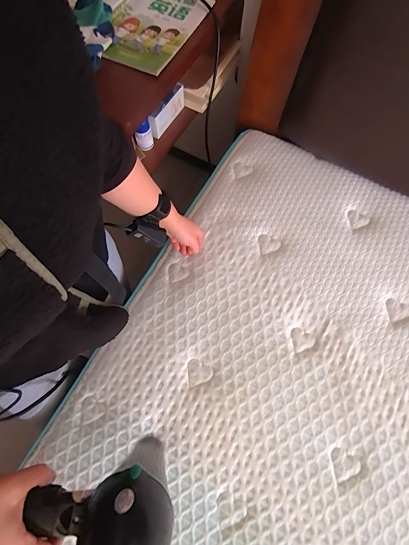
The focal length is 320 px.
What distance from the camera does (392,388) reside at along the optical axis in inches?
25.46

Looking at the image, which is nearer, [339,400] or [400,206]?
[339,400]

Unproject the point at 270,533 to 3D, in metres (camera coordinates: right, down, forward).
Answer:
(0.103, 0.411, 0.578)

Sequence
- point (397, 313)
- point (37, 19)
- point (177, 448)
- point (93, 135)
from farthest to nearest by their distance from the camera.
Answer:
point (397, 313), point (177, 448), point (93, 135), point (37, 19)

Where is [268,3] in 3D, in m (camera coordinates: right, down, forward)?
(0.126, -0.527, 0.581)

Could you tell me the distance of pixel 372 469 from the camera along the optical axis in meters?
0.611

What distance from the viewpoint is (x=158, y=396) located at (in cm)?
62.7

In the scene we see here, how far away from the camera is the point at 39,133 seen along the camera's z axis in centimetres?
21.8

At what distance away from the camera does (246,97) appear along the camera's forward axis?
2.538 ft

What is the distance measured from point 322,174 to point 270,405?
1.729 ft

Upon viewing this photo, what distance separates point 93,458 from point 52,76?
605 mm

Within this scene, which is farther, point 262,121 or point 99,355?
point 262,121

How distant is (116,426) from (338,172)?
732 millimetres

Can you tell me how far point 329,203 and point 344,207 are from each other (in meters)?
0.036

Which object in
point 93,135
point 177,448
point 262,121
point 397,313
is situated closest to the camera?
point 93,135

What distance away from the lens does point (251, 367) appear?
0.645 m

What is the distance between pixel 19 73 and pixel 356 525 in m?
0.754

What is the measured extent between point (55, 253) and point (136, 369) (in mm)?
428

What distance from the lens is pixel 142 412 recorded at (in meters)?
0.619

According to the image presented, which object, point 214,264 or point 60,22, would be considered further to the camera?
point 214,264

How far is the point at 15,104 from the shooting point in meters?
0.200

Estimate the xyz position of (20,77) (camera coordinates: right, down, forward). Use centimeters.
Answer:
(-12.4, -13.2, 19.9)

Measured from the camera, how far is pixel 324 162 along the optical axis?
787 millimetres
